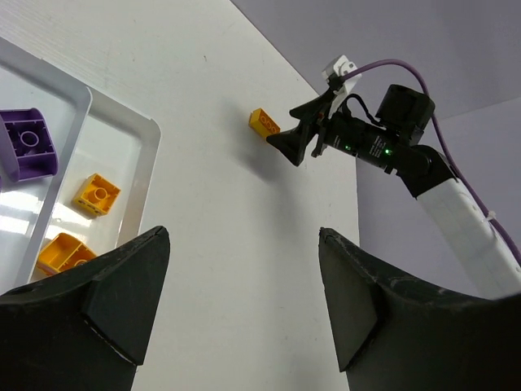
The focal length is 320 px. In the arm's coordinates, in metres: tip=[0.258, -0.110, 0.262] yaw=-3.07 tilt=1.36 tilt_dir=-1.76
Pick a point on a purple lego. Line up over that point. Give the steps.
Purple lego: pixel (28, 154)
Where the gripper would land: (41, 272)
Error right in the image ≈ -0.042 m
Error up in the image ≈ 0.095 m
Image right, in the arm's axes = (cos(yaw), sin(yaw)) = (cos(-3.07), sin(-3.07)) = (-0.997, -0.072)
Image up, in the arm's axes = (-sin(yaw), cos(yaw)) = (0.072, -0.997)
Move = error right * image right + error up * image up = -0.042 * (-0.997, -0.072) + 0.095 * (0.072, -0.997) = (0.049, -0.092) m
Goal = tip + move = (0.258, -0.110) + (0.049, -0.092) = (0.307, -0.202) m
Distance to move = sqrt(0.049^2 + (-0.092)^2) = 0.104 m
Lined up to begin with (within 0.02 m)? 0.104 >= 0.02, so no
